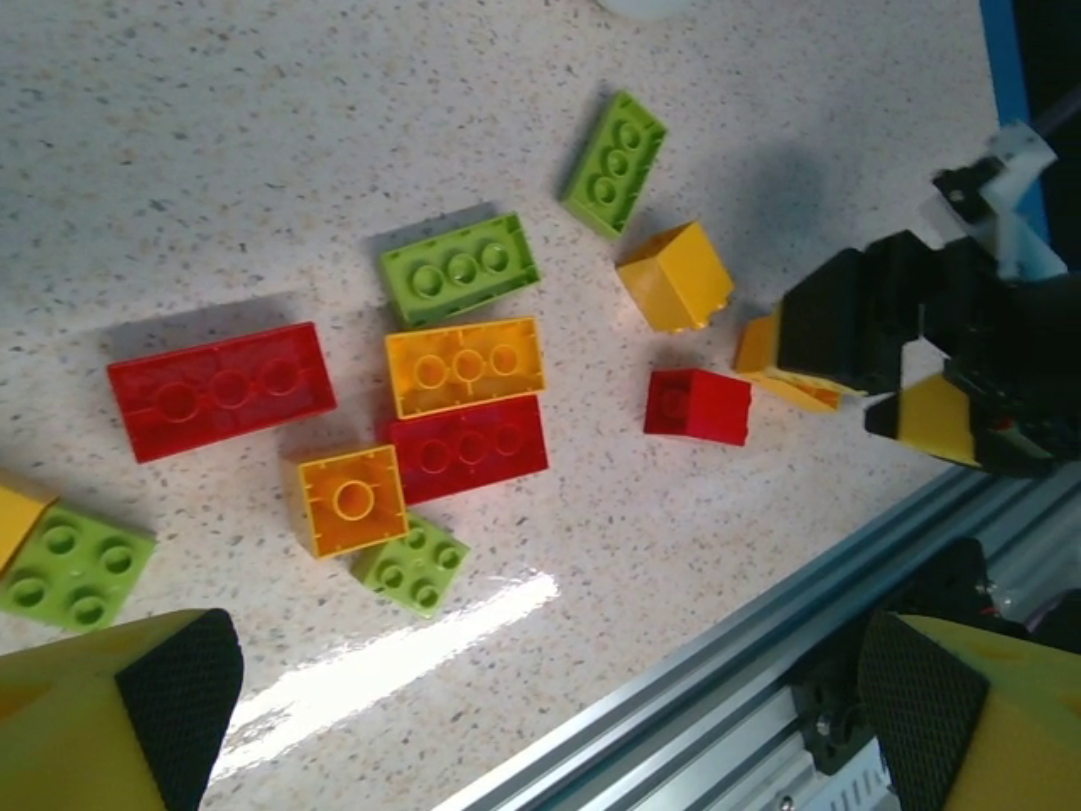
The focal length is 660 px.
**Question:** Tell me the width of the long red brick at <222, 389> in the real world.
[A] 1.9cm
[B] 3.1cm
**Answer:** B

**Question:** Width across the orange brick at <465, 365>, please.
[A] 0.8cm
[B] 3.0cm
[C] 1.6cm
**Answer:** B

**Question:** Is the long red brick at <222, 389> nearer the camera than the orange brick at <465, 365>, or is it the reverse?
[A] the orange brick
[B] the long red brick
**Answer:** B

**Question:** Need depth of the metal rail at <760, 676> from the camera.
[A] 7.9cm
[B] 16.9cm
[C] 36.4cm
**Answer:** C

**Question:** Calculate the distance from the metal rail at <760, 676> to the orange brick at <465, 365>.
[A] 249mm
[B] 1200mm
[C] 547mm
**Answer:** A

